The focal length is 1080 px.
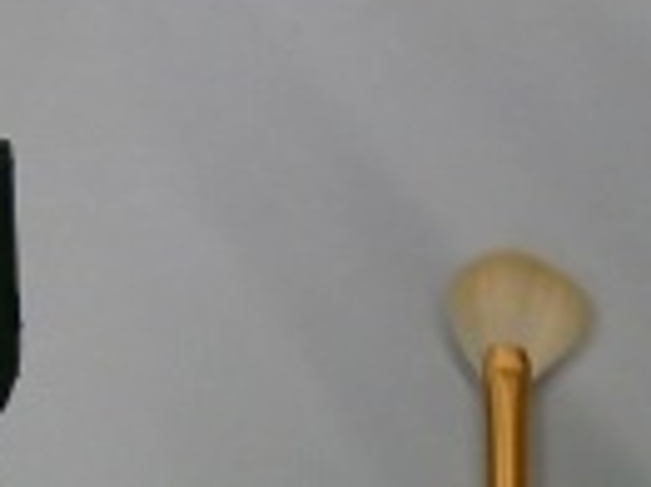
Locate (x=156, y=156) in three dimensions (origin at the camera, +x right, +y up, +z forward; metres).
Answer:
(-0.039, 0.020, 0.244)

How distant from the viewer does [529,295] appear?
0.218 m

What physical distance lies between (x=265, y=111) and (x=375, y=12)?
0.036m

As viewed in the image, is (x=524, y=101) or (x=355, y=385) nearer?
(x=355, y=385)

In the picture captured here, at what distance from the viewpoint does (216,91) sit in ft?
0.818

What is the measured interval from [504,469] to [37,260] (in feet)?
0.355

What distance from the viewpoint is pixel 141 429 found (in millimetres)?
219

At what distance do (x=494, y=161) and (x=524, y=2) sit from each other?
0.043m

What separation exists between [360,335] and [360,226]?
0.95 inches

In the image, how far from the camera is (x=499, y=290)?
21.9 centimetres

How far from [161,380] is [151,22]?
0.090 meters

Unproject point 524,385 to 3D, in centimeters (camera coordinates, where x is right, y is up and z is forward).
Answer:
(3.7, -2.6, 21.1)

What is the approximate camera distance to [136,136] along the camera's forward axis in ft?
0.812

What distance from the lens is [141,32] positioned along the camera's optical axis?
10.21 inches

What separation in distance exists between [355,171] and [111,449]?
77 millimetres

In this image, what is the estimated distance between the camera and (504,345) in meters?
0.213

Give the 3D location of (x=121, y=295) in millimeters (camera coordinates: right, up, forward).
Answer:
(-44, -11, 232)

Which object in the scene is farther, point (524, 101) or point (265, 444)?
point (524, 101)

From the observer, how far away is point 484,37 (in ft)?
0.810

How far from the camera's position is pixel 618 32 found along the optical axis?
0.243 m
